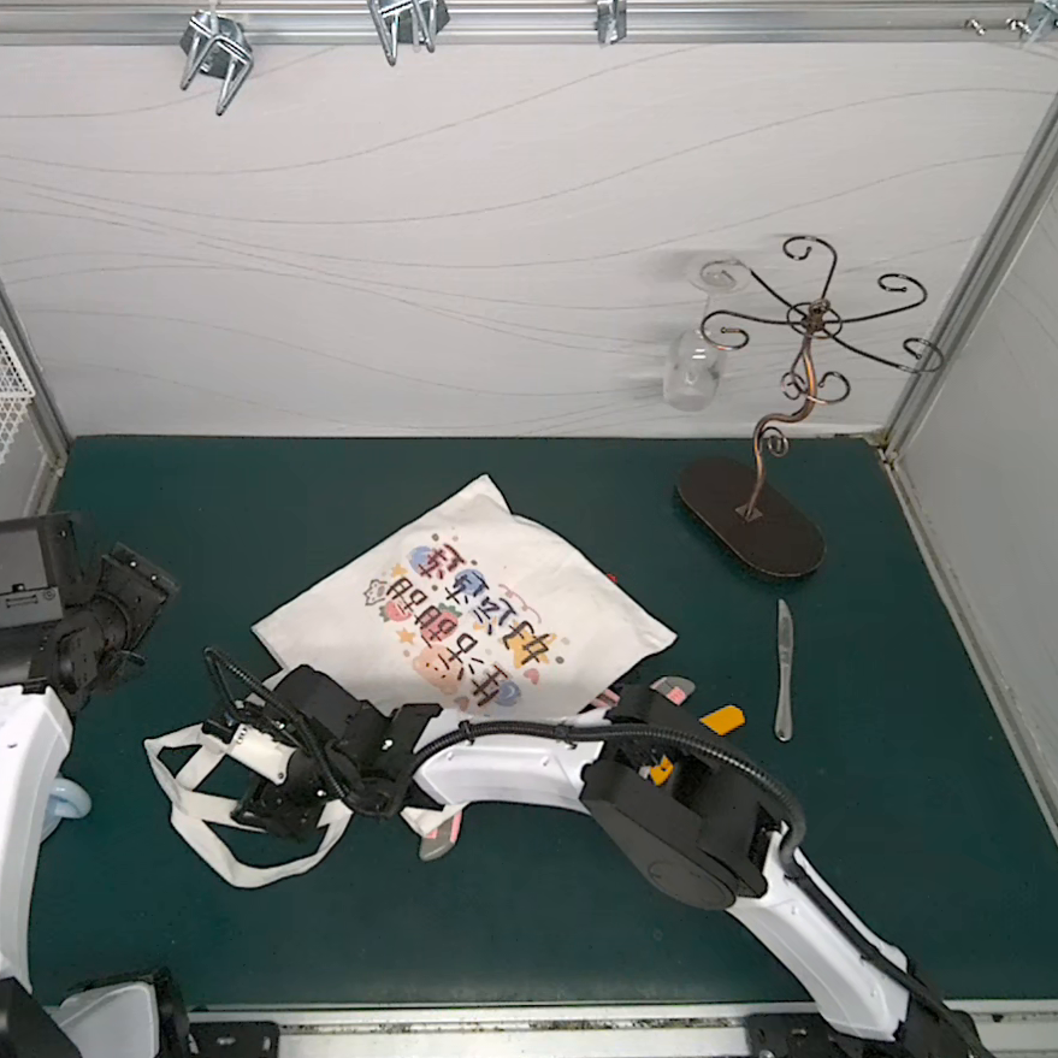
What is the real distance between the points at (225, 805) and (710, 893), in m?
0.52
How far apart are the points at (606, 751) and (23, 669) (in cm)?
37.2
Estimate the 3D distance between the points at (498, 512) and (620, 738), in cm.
56.9
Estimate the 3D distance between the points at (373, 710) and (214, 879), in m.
0.26
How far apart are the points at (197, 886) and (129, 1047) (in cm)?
25.0
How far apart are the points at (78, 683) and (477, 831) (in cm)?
45.8
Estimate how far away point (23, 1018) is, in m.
0.40
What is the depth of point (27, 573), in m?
0.61
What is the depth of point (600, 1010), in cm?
78.7
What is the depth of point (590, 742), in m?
0.59
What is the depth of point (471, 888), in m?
0.86
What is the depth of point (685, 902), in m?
0.56
